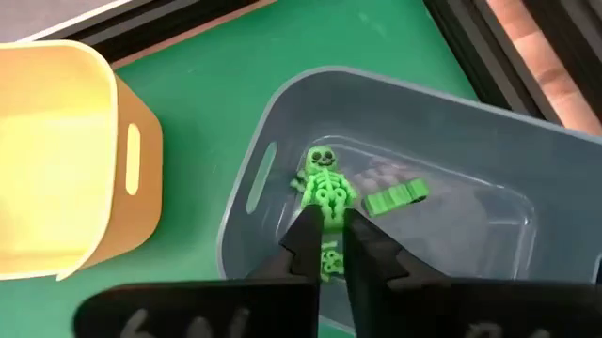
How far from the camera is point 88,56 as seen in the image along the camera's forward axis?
0.150 meters

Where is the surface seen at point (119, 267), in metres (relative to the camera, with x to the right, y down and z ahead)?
(-0.113, 0.060, 0.188)

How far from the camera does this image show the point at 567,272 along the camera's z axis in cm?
14.9

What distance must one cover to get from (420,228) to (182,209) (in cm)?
14.3

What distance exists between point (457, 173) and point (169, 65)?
7.67 inches

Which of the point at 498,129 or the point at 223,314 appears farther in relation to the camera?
the point at 498,129

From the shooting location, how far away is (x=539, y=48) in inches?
7.48

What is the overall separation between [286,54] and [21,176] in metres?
0.186

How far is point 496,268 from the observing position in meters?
0.168

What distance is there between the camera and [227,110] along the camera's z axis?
0.198m

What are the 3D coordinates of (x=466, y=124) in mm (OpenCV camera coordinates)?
(77, -22, 145)

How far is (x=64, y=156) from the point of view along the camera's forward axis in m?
0.192

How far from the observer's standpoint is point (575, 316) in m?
0.037

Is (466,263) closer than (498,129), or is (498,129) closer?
(498,129)

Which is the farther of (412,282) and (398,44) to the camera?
(398,44)

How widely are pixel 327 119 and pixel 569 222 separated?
13.5 centimetres

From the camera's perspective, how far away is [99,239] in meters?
0.127
